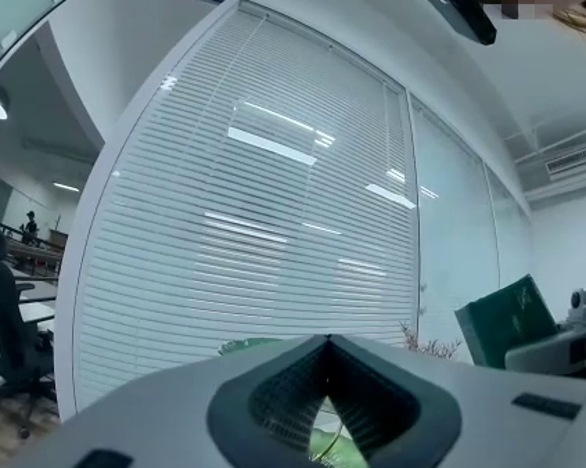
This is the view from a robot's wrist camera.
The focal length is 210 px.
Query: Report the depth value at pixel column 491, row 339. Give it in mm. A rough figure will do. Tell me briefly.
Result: The camera is 127 mm from pixel column 491, row 339.
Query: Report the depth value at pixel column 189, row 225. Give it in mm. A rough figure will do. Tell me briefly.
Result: About 518 mm.
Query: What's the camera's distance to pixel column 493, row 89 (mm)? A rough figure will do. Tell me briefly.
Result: Pixel column 493, row 89 sits about 1428 mm away.
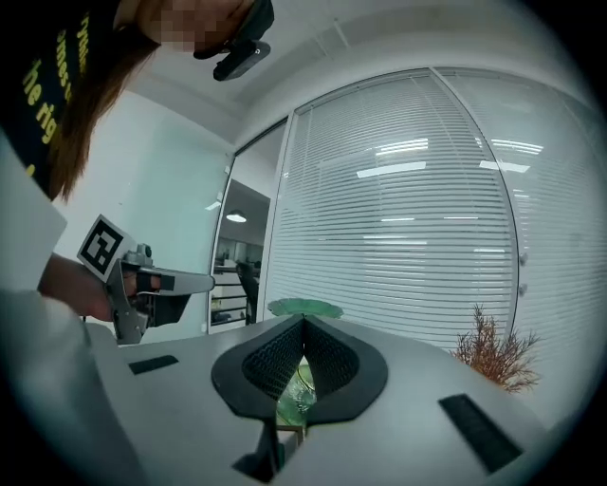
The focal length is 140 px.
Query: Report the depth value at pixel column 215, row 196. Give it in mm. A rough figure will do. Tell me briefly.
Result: The camera is 1310 mm from pixel column 215, row 196.
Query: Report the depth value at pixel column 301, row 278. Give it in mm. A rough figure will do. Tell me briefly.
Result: About 661 mm.
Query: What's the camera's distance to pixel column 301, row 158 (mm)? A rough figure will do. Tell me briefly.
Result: Pixel column 301, row 158 sits about 825 mm away.
